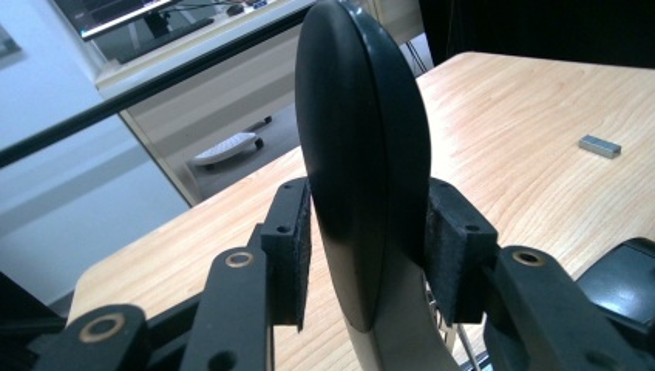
[request] The point at x=56, y=279 — depth?
[1] 1331 mm [2] 2289 mm [3] 773 mm [4] 3939 mm
[reply] [1] 1331 mm
[request] The point at x=70, y=142 — depth?
[1] 1184 mm [2] 3436 mm [3] 2017 mm [4] 695 mm
[reply] [1] 1184 mm
[request] The point at x=104, y=84 — depth?
[1] 2009 mm [2] 1185 mm
[reply] [2] 1185 mm
[request] The point at x=155, y=300 — depth?
[1] 408 mm [2] 1390 mm [3] 754 mm
[reply] [1] 408 mm
[request] The point at x=570, y=96 — depth?
[1] 447 mm [2] 961 mm
[reply] [1] 447 mm
[request] The point at x=570, y=87 — depth?
[1] 2507 mm [2] 1428 mm [3] 463 mm [4] 814 mm
[reply] [3] 463 mm
